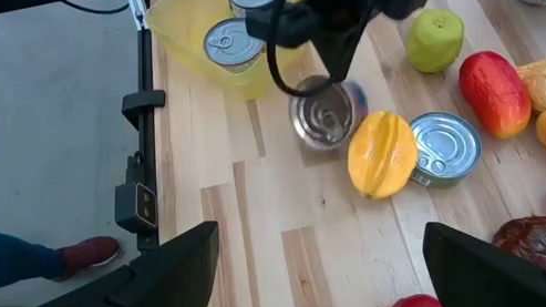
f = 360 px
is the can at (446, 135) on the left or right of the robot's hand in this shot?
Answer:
right
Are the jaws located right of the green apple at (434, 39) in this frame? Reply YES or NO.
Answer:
NO
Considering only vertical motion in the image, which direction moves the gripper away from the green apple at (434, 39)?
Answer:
down
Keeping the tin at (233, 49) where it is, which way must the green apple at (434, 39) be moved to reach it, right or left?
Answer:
left
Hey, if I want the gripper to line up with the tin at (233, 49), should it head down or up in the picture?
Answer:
up
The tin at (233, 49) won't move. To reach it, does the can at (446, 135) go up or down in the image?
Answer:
up
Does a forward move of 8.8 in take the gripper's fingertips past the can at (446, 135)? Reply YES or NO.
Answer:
NO
